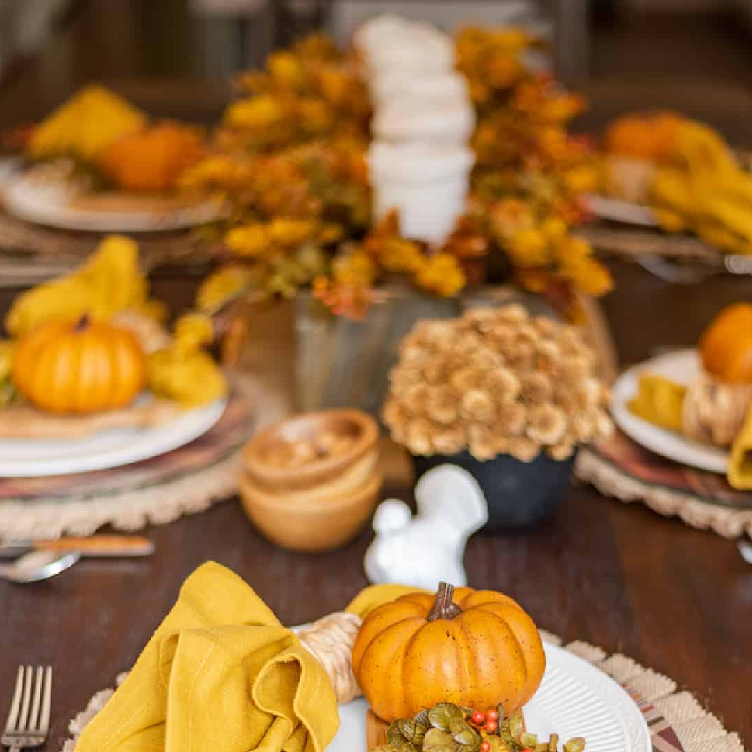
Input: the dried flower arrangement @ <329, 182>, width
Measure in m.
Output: 0.397 m
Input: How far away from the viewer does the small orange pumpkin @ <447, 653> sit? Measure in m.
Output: 1.154 m
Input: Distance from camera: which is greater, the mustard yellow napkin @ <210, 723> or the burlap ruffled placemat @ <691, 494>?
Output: the burlap ruffled placemat
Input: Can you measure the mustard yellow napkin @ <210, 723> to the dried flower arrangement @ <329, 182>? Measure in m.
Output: 0.795 m
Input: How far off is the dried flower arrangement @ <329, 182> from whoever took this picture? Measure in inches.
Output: 70.1 in
